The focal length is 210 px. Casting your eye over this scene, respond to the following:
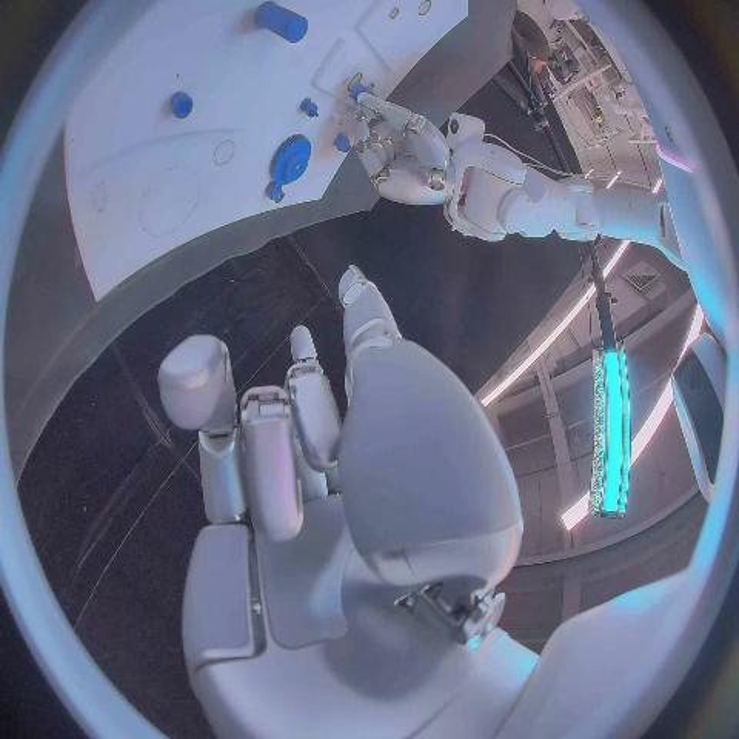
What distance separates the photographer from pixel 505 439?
7.886 feet

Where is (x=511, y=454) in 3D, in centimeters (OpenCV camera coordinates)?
(208.1, 96.2, 236.6)

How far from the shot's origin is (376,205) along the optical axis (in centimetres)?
77.6

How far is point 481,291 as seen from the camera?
3.147 feet

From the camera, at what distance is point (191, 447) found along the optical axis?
519 mm

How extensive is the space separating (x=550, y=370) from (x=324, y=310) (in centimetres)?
306.1

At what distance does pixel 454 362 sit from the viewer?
113.8 centimetres

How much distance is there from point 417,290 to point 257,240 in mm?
802

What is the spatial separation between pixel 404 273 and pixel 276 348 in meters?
0.63

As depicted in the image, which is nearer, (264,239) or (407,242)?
(264,239)

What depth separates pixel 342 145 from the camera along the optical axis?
0.24m

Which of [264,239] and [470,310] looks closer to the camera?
[264,239]

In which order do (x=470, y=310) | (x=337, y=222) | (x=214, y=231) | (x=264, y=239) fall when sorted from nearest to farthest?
1. (x=214, y=231)
2. (x=264, y=239)
3. (x=337, y=222)
4. (x=470, y=310)

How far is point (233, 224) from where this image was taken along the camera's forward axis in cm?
22.4

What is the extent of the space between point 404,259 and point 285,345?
604mm

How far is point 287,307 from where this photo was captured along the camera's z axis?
80.2cm

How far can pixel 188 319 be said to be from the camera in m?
0.55

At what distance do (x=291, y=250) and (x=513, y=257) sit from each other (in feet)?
3.64

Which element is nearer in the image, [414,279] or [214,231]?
[214,231]

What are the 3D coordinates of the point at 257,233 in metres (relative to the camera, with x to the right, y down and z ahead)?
(-0.175, -0.182, 0.293)

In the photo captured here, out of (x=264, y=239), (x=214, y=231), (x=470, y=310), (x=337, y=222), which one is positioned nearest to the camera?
(x=214, y=231)

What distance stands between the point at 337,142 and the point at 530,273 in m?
1.20

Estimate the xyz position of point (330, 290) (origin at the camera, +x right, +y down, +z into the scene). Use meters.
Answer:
(-0.153, -0.298, 0.947)
